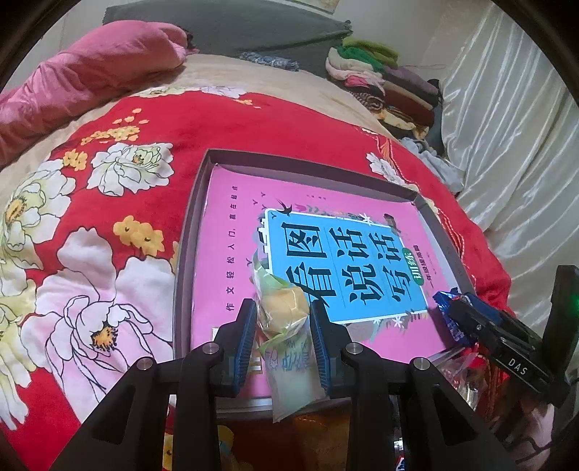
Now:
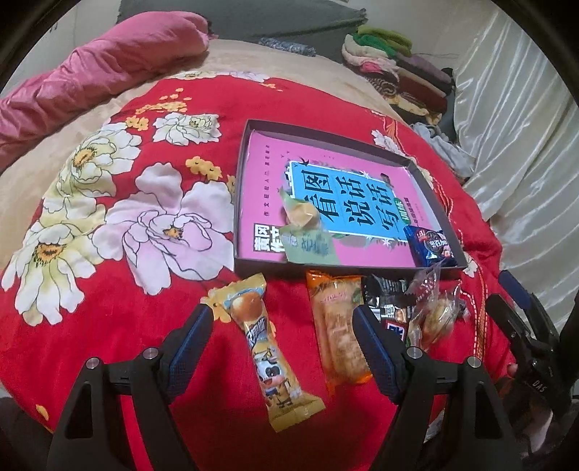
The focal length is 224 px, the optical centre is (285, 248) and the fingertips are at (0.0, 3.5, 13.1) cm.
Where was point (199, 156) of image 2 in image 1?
[133, 216]
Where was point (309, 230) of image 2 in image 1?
[295, 336]
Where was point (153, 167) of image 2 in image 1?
[77, 233]
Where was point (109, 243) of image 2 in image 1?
[36, 347]
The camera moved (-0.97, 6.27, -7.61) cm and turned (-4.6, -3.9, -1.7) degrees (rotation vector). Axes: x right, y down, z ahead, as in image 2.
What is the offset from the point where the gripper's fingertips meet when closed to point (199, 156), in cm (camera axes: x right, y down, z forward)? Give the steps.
Match in image 1: (133, 216)
Lens distortion: too large to triangulate
Depth ≈ 22.4 cm
Right of the camera ≈ -9.6 cm
Down from the camera ≈ -10.3 cm
From the fingertips = (right, down, depth) - fingertips = (-9.6, -10.3, 22.4) - (0.0, 3.5, 13.1) = (-9.6, -13.8, 9.3) cm
Would closing now pinch that exact spot? no
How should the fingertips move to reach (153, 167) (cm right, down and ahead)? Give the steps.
Match in image 1: (77, 233)
Lens distortion: too large to triangulate
Depth ≈ 20.4 cm
Right of the camera ≈ -14.4 cm
Down from the camera ≈ -8.9 cm
From the fingertips = (right, down, depth) - fingertips = (-14.4, -8.9, 20.4) - (0.0, 3.5, 13.1) = (-14.4, -12.4, 7.3) cm
Would closing now pinch that exact spot? no
